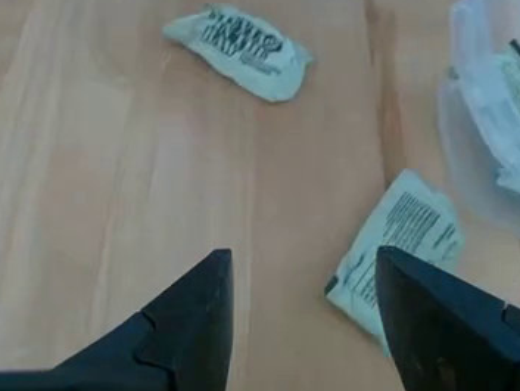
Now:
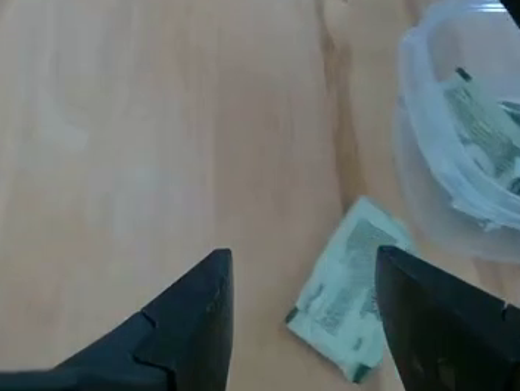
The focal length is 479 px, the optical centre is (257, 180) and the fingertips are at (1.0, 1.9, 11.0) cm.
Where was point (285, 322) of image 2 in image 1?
[324, 292]
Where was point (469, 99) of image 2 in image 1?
out of view
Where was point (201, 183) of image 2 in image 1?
[242, 154]
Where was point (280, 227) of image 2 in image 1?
[321, 199]
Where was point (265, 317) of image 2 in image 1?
[303, 286]
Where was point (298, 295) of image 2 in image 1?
[338, 265]
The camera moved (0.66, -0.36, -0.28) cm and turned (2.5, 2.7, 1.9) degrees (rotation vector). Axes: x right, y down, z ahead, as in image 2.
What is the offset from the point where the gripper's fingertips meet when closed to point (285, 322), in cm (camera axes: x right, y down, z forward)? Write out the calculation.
Same point in image 1: (324, 292)
Lens distortion: small
Without the rotation = (324, 292) rotated by (-2.5, -2.7, -1.9) degrees = (306, 312)
Disparity in x = 306 - 285 = 21 px
Pixels from centre = 306 - 257 = 49 px
Depth = (focal length · move right - pixels from centre · move ahead) / disparity = (479 · 0.66 - 49 · (-0.28)) / 21 = (316.14 - (-13.72)) / 21 = 329.86 / 21 = 15.7 cm
Right of the camera = (x - centre x) · depth / focal length = (285 - 257) · 15.7 / 479 = 0.9 cm
Down from the camera = (y - centre y) · depth / focal length = (322 - 180) · 15.7 / 479 = 4.7 cm
Offset = (right, down, depth) - fingertips = (0.9, 4.7, 15.7) - (1.0, 1.9, 11.0) = (-0.1, 2.8, 4.7) cm
Would closing now pinch that exact spot? no
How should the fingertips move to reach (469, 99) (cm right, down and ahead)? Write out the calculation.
Same point in image 1: out of view, so can't triangulate
Estimated depth ≈ 19.0 cm
Right of the camera = (x - centre x) · depth / focal length = (469 - 257) · 19.0 / 479 = 8.4 cm
Down from the camera = (y - centre y) · depth / focal length = (99 - 180) · 19.0 / 479 = -3.2 cm
Offset = (right, down, depth) - fingertips = (8.4, -3.2, 19.0) - (1.0, 1.9, 11.0) = (7.4, -5.1, 8.0) cm
Would closing now pinch that exact spot? no
